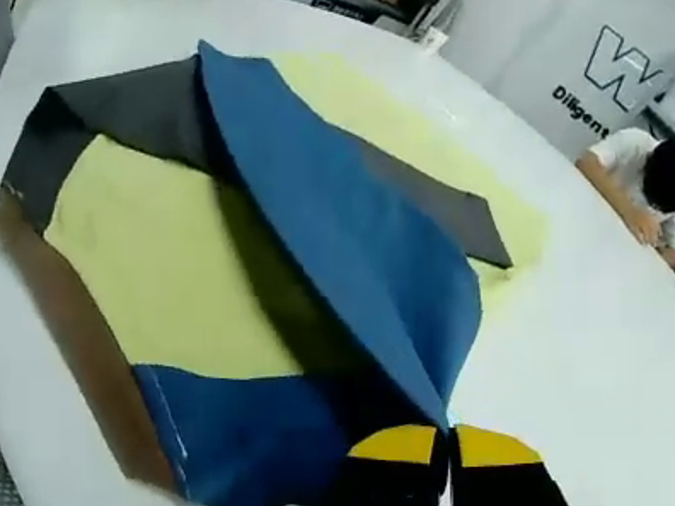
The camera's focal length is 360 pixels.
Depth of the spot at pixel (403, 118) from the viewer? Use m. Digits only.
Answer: 0.402
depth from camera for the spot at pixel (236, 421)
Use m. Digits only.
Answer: 0.115
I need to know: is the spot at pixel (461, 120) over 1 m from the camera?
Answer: no
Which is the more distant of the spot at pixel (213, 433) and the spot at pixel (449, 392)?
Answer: spot at pixel (449, 392)
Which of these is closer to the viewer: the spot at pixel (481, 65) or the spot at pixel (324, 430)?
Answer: spot at pixel (324, 430)
